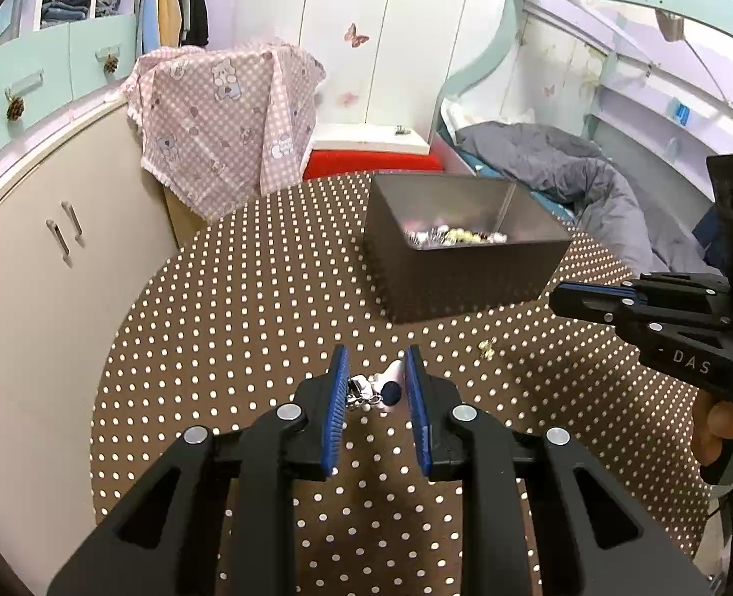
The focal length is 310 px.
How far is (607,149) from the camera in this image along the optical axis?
143.1 cm

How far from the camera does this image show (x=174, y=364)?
0.17m

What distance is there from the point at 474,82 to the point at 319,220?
161.5cm

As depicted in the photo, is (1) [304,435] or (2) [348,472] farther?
(2) [348,472]

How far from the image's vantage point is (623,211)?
0.67m

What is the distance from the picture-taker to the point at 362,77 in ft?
4.20

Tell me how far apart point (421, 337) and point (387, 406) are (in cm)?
9.5

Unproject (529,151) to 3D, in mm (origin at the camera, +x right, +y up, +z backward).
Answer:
(731, 648, -1141)

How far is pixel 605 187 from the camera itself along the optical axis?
2.582 ft

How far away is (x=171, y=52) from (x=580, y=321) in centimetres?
124.2

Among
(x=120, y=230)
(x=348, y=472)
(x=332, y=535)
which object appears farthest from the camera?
(x=120, y=230)

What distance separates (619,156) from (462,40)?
123.2cm

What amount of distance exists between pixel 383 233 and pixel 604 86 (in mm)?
2270

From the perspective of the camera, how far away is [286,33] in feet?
3.42

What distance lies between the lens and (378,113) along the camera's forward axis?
1.44m

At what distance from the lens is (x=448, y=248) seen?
0.17 meters

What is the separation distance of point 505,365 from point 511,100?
1849 millimetres

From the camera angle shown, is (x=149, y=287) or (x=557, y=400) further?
(x=149, y=287)

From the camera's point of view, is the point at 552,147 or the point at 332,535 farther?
the point at 552,147

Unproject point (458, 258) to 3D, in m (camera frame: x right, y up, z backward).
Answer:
(0.054, 0.023, -0.175)

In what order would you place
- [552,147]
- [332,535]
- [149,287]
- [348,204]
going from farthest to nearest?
[552,147], [348,204], [149,287], [332,535]

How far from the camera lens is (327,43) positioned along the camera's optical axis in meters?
1.12

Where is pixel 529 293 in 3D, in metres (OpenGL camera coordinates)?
(0.134, 0.002, -0.231)
